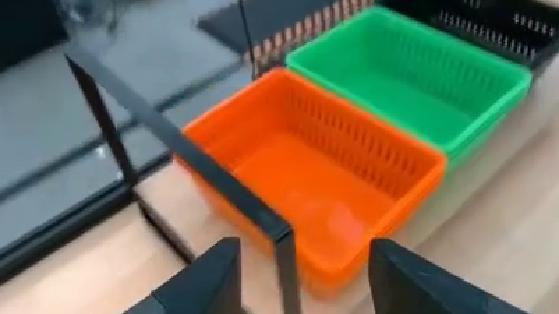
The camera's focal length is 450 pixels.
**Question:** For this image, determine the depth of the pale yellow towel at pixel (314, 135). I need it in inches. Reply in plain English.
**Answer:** I don't see any pale yellow towel in this image.

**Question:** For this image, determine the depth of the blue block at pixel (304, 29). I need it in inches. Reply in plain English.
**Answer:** There isn't a blue block in this view.

